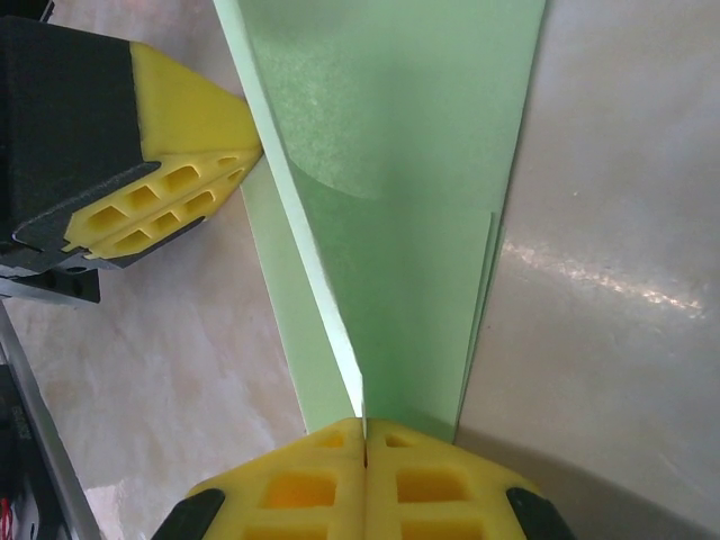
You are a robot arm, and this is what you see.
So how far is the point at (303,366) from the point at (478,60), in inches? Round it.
3 inches
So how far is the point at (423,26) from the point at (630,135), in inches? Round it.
2 inches
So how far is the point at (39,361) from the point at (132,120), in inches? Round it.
11 inches
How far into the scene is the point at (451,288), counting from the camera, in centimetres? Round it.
9 centimetres
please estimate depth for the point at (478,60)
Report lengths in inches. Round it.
4 inches
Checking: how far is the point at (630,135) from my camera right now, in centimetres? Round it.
7 centimetres
